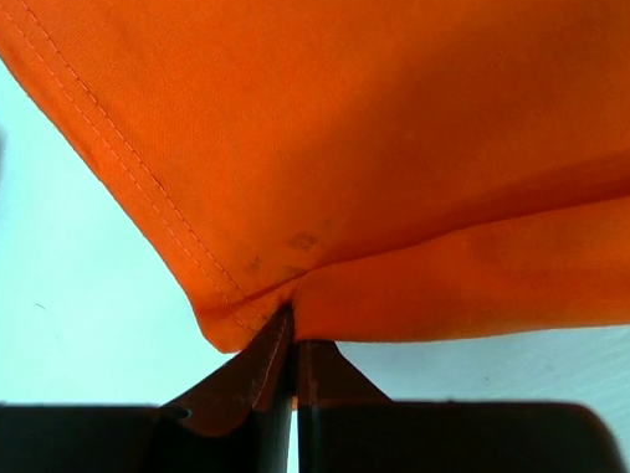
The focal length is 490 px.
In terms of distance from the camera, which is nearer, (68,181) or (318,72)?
(318,72)

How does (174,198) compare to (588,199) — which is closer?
(588,199)

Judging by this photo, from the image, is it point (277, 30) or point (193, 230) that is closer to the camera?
point (277, 30)

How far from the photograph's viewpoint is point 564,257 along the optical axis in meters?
0.113

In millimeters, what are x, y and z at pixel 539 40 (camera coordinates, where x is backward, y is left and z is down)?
(-101, -46, -40)

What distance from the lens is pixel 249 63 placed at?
12.0 centimetres

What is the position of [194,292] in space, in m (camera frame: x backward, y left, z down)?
(-0.156, 0.039, 0.018)

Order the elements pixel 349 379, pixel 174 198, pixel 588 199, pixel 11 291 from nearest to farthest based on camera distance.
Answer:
pixel 349 379
pixel 588 199
pixel 174 198
pixel 11 291

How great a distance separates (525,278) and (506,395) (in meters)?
0.049

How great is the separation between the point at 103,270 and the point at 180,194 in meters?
0.047

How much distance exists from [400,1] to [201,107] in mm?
56

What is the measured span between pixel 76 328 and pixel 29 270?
0.028 meters

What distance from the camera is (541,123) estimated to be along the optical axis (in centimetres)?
10.8

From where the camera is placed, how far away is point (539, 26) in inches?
3.94

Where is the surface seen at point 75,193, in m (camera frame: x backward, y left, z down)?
(-0.155, 0.076, -0.014)

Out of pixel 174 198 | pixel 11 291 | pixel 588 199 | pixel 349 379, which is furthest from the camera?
pixel 11 291

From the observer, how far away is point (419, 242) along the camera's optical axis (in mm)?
127

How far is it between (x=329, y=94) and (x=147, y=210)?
6.8cm

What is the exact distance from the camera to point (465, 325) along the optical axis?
0.401 feet

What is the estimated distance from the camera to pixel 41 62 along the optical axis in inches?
5.37

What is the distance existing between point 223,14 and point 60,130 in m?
0.064

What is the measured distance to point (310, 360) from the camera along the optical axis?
0.338 ft

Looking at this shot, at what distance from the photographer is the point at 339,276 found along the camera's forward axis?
0.131 m
